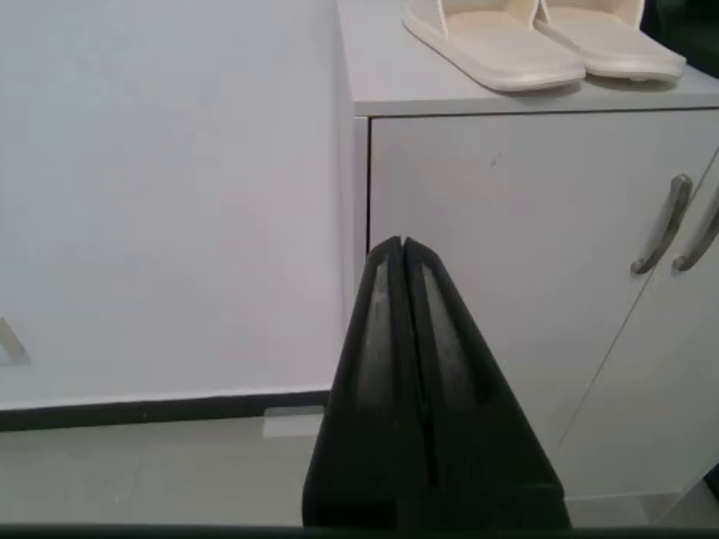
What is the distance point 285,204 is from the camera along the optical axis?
640 millimetres

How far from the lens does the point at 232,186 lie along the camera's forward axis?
618 mm

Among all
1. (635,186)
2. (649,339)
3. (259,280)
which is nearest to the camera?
(635,186)

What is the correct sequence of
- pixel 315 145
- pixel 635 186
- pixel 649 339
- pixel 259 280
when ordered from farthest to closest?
pixel 259 280 → pixel 315 145 → pixel 649 339 → pixel 635 186

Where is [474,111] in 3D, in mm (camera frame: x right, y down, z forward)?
(67, -93, 289)

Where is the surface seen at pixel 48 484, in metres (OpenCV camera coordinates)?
(-0.540, 0.374, 0.837)

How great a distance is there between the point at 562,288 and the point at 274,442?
0.668 metres

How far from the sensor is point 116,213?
2.063 feet

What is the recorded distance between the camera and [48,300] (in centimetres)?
71.2

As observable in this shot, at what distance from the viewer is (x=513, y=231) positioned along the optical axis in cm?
35.6

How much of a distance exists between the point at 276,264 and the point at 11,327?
1.385 ft

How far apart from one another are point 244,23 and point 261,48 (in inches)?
1.12

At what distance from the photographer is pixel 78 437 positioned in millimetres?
891

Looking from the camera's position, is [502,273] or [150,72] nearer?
[502,273]

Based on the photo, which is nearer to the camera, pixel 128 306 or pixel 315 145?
pixel 315 145

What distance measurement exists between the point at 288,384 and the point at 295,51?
57.7cm

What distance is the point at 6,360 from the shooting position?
76.4cm

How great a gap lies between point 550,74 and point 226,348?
67.1cm

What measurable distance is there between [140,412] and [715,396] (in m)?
0.883

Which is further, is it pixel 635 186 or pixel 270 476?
pixel 270 476

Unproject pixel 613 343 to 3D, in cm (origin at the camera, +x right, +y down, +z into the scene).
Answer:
(24.3, 7.1, 46.3)

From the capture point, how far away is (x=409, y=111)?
28.3 cm

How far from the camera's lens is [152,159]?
588mm
